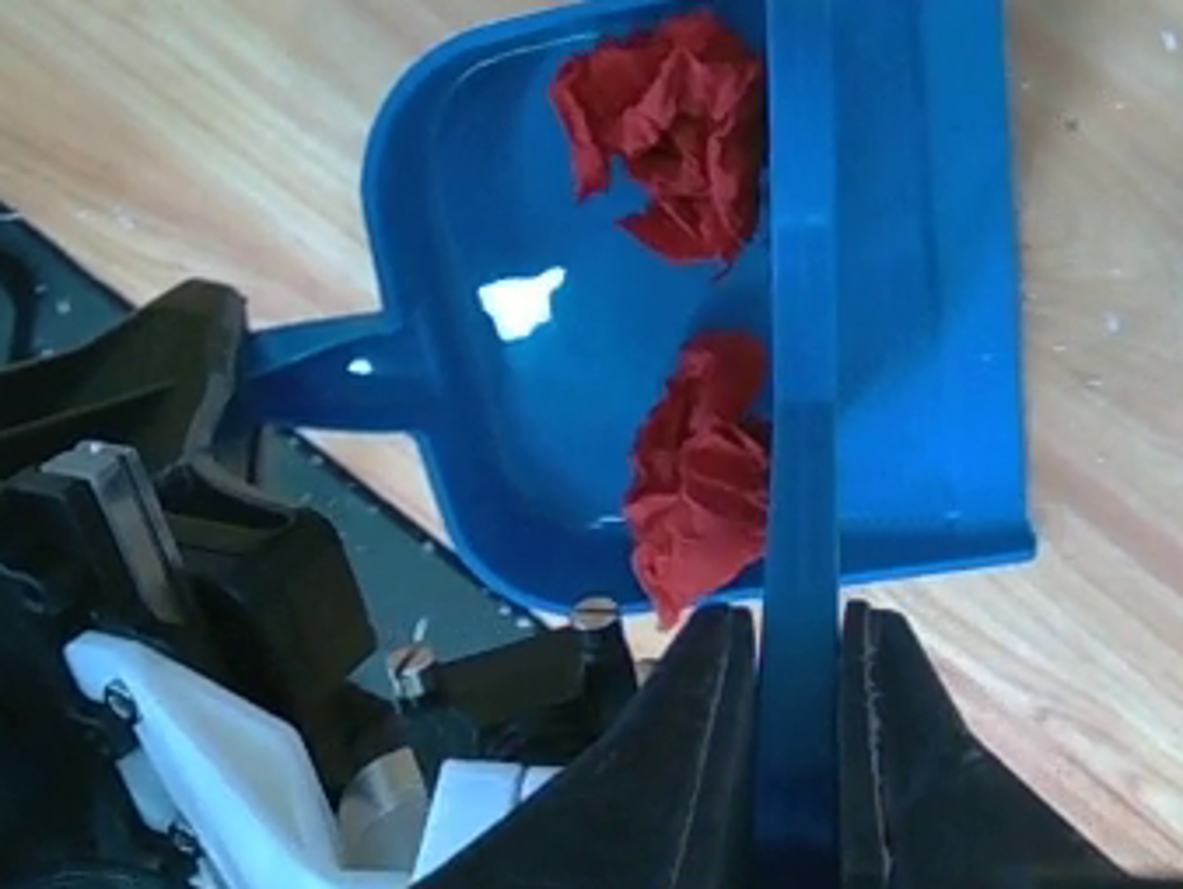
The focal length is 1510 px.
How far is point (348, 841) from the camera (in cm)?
17.4
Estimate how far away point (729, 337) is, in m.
0.261
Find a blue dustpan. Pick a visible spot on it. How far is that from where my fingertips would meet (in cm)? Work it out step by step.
Where the fingertips would meet: pixel (732, 636), depth ≈ 14.9 cm
Blue dustpan: pixel (533, 323), depth ≈ 26.9 cm
Ahead = object depth − fingertip depth = 26.9 − 14.9 = 12.0 cm
Right of the fingertips ≈ -4.0 cm
Down from the fingertips ≈ -4.1 cm
Distance = √(ahead² + right² + down²) = √(12.0² + (-4.0)² + (-4.1)²) = 13.3 cm
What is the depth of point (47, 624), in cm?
16.1
